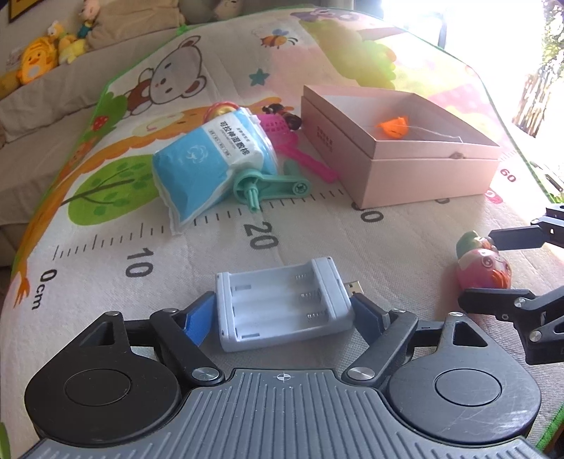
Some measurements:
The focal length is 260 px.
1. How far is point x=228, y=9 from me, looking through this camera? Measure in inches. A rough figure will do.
34 in
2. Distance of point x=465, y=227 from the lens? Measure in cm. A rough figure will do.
22 cm
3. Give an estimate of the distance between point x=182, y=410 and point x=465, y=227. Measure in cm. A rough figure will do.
27 cm
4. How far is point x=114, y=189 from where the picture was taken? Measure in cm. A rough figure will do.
26 cm
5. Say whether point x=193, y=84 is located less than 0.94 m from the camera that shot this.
Yes
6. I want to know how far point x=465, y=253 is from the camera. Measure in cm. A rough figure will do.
17 cm
